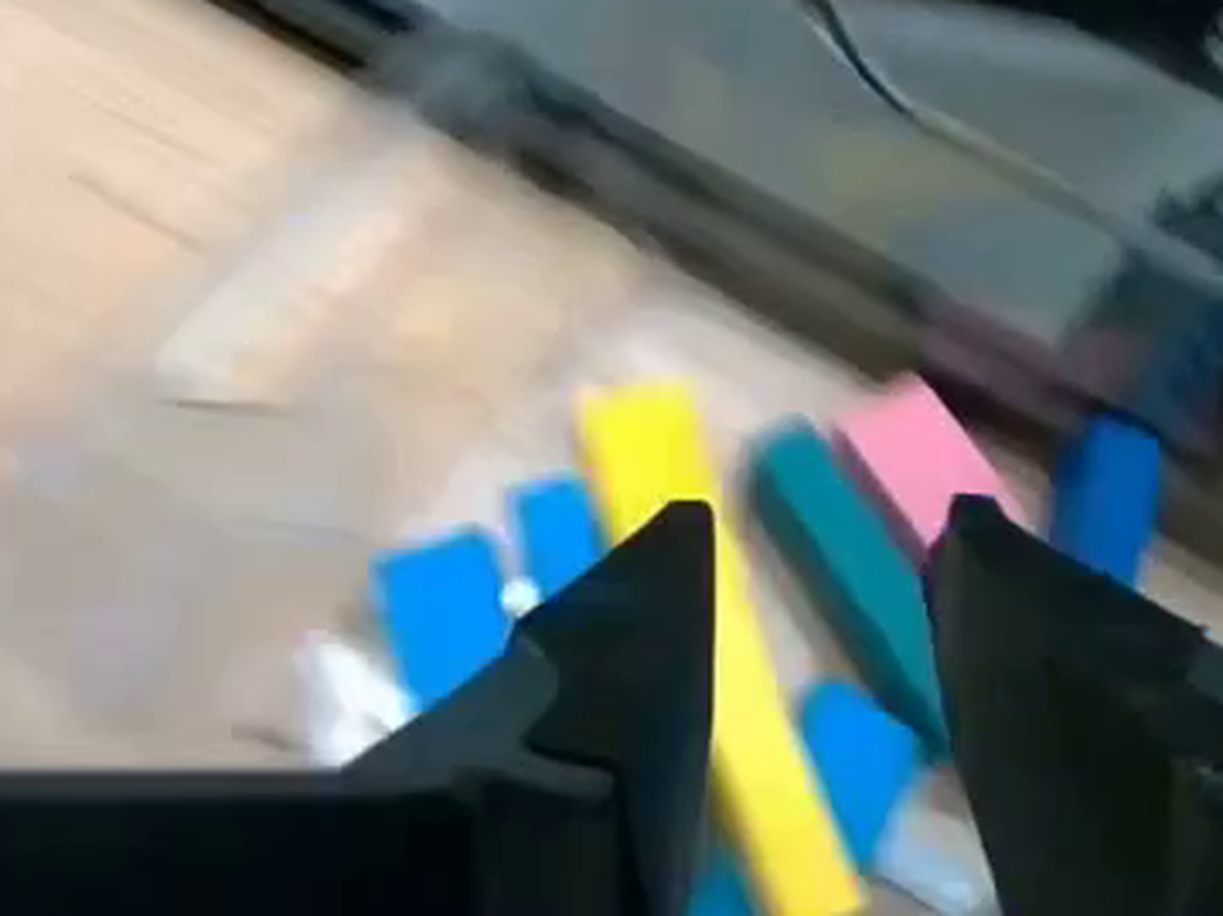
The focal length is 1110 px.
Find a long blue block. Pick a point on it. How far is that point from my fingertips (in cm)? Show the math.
Where the fingertips would meet: pixel (837, 536), depth: about 10.9 cm
Long blue block: pixel (437, 583), depth: about 21.9 cm
Ahead = object depth - fingertip depth = 21.9 - 10.9 = 11.0 cm
Right of the fingertips: about -6.8 cm
Down from the fingertips: about 2.8 cm
Distance = sqrt(ahead^2 + right^2 + down^2) = sqrt(11.0^2 + (-6.8)^2 + 2.8^2) = 13.2 cm
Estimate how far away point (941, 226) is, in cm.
27.2
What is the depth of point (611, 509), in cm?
22.7
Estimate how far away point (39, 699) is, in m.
0.216
